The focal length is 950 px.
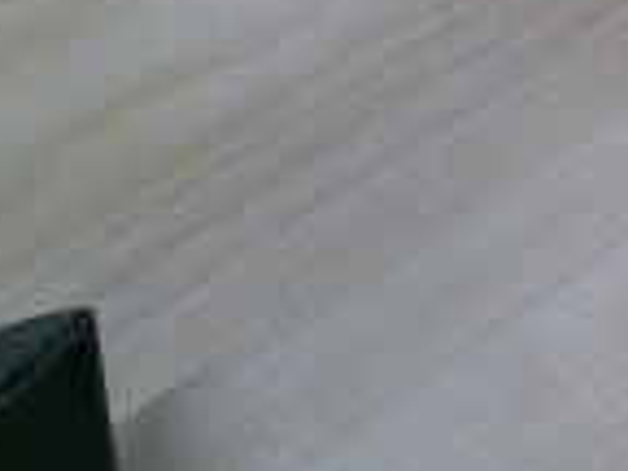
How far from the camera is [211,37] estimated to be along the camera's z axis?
0.502ft

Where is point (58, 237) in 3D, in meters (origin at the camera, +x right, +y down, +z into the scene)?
(-0.034, 0.001, 0.138)

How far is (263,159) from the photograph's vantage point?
0.140 meters

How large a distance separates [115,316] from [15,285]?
0.015m

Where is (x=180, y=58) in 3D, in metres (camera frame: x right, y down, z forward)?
(-0.019, -0.027, 0.151)

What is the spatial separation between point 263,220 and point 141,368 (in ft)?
0.085

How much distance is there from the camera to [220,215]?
137 mm

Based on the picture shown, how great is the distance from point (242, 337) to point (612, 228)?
0.053m

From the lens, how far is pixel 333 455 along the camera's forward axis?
0.118 meters

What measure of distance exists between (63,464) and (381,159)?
0.070 metres

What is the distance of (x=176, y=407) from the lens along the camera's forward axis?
12.4cm

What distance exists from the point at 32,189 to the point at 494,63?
0.070m

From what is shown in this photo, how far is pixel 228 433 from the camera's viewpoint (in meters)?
0.121

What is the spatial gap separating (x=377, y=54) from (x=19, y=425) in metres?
0.088

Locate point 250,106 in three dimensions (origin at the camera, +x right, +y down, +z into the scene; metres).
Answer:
(-0.009, -0.019, 0.145)

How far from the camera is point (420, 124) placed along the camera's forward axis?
5.51 inches

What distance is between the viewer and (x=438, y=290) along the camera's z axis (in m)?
0.127

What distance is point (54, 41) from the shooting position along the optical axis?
0.156 meters
